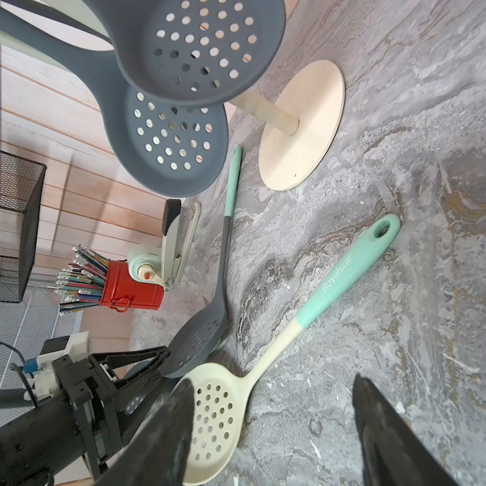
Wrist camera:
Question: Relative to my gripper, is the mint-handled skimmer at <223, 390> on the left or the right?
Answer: left

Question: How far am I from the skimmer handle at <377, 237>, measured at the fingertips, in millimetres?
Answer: 134

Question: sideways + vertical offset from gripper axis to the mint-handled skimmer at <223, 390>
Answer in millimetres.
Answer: 61 left, 189 down

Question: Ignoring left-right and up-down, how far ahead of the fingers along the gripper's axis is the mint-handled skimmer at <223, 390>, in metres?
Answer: 0.139

